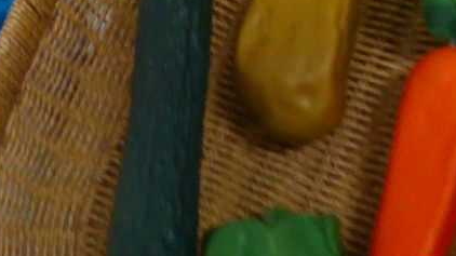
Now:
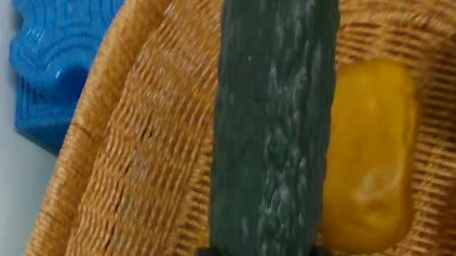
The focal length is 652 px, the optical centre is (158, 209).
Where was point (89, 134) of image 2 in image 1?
[34, 8]
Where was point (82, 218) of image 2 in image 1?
[27, 100]
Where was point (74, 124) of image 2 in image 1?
out of view
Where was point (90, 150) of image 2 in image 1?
[37, 30]
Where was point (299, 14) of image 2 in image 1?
out of view
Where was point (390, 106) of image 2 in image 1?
out of view
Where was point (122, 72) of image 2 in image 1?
out of view
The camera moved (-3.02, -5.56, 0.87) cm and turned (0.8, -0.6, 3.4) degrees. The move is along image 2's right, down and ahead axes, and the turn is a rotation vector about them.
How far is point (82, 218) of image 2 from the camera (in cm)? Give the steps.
Match in image 1: (27, 100)
Lens distortion: small
Without the rotation = (27, 100) rotated by (-0.8, 0.6, -3.4) degrees = (28, 117)
Disparity in y = 117 - 218 = -101 px
Pixels from centre = 117 - 209 = -92 px
Depth = (focal length · move down - pixels from centre · move ahead) / disparity = (652 · (-5.56) - (-92) · 0.87) / (-101) = (-3625.12 - (-80.04)) / (-101) = -3545.08 / (-101) = 35.1 cm
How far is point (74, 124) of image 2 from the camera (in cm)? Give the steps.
Match in image 1: out of view, so can't triangulate
Depth by eye ≈ 33.4 cm
